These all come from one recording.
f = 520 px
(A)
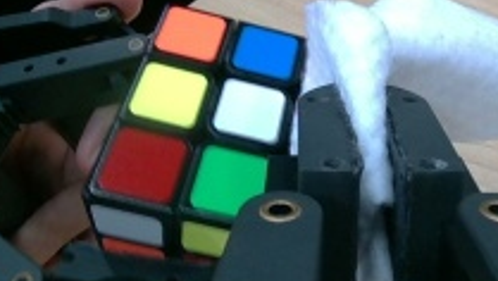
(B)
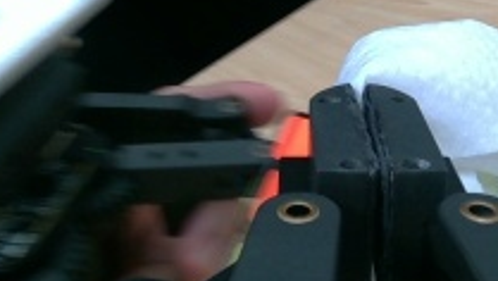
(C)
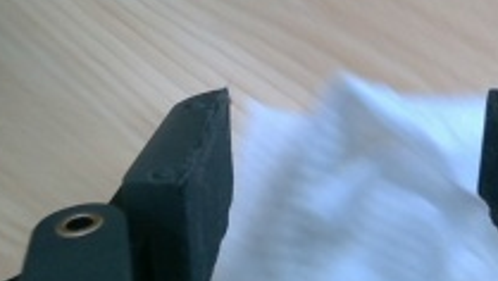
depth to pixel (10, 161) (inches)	6
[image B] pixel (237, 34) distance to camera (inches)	42
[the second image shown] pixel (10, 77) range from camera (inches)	5
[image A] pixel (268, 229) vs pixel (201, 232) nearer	pixel (268, 229)
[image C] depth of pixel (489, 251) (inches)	5
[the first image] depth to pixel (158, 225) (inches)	5
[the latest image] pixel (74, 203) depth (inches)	5
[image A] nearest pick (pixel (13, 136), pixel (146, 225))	pixel (146, 225)
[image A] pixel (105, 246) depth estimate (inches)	5
